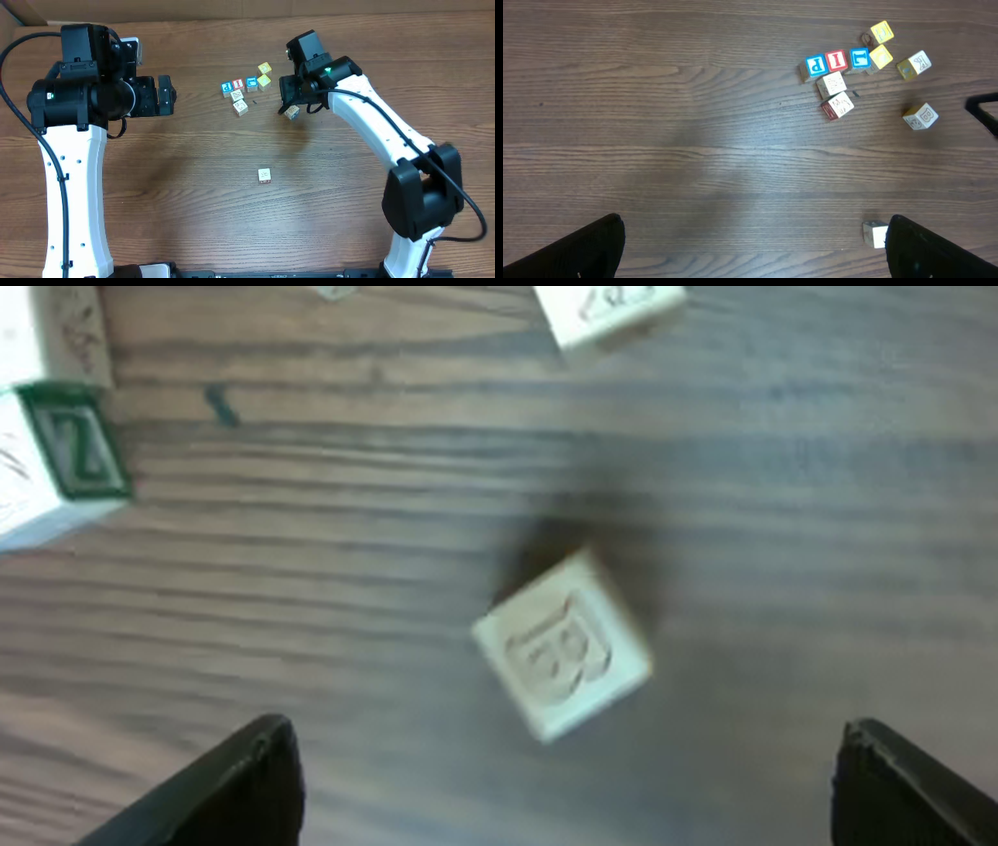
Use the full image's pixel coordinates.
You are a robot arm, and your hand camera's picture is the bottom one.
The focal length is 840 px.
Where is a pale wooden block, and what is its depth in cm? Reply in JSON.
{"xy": [560, 640], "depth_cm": 18.1}
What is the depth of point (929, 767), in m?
0.079
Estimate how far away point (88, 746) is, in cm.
22.1
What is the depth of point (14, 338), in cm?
19.3
